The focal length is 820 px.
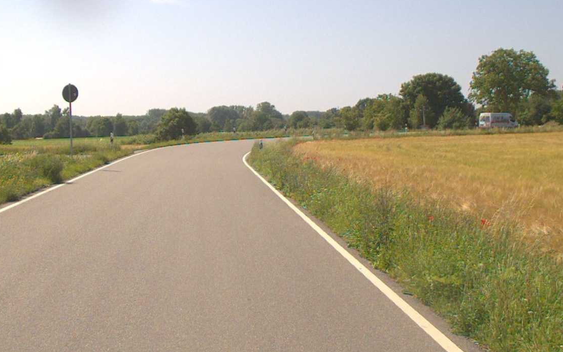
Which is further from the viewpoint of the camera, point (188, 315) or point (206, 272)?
point (206, 272)

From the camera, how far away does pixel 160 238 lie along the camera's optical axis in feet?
37.2

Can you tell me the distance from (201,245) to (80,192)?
833 centimetres

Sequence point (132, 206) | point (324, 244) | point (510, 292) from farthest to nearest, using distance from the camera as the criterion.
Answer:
point (132, 206)
point (324, 244)
point (510, 292)

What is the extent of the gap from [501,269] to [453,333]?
1089 millimetres

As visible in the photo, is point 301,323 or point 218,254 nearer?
point 301,323

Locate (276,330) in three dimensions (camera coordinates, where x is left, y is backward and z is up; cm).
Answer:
(4, -648, -114)

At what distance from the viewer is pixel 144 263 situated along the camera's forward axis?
9.25 meters

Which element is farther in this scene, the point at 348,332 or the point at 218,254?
the point at 218,254

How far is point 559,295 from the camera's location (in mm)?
6419

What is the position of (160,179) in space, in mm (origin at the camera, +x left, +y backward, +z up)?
(3546, -23798, -85)

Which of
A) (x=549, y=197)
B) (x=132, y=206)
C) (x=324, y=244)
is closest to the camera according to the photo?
(x=324, y=244)

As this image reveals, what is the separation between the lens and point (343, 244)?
11224 mm

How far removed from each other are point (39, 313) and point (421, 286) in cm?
347

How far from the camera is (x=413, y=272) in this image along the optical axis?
854 cm

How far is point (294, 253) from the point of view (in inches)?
406

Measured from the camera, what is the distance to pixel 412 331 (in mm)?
6676

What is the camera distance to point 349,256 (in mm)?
10080

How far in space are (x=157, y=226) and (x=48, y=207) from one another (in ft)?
11.3

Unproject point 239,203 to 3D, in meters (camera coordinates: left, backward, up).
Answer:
(0.86, -16.93, -0.54)

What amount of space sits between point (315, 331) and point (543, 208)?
21.4 ft

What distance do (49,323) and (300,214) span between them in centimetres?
883

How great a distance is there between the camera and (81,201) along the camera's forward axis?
1649 cm
